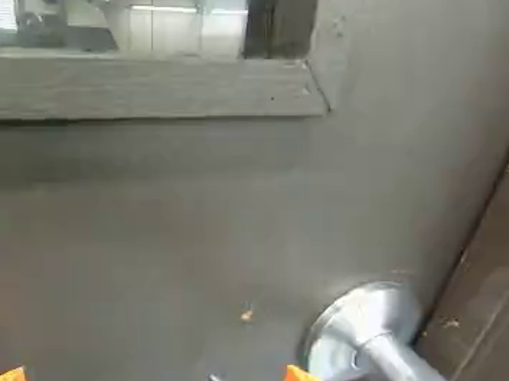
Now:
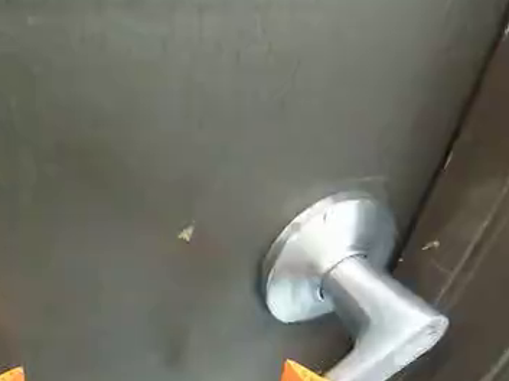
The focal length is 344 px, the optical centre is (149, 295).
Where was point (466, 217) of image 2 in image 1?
[481, 303]
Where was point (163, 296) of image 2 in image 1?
[223, 360]
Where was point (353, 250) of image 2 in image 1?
[384, 329]
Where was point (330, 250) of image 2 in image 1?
[365, 328]
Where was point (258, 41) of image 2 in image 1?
[313, 183]
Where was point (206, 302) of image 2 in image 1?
[258, 364]
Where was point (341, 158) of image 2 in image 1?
[373, 256]
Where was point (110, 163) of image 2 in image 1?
[196, 266]
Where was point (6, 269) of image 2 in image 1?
[109, 339]
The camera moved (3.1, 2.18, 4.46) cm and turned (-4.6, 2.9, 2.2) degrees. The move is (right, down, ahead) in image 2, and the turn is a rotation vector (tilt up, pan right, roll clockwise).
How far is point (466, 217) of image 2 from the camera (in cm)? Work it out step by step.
Match in image 1: (481, 303)
Lens distortion: too large to triangulate
Estimated depth ≈ 18.3 cm
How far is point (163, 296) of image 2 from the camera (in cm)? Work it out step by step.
Match in image 1: (223, 360)
Lens distortion: small
Corrected for the turn = (223, 360) rotated by (4.6, -2.9, -2.2) degrees = (206, 329)
Parallax in x = 206 − 163 = 43 px
Pixels from centre = 206 − 149 = 57 px
Depth = (focal length × move right − pixels from centre × move ahead) ÷ parallax = (344 × 3.1 − 57 × 4.46) ÷ 43 = (1066.4 − 254.22) ÷ 43 = 812.18 ÷ 43 = 18.9 cm
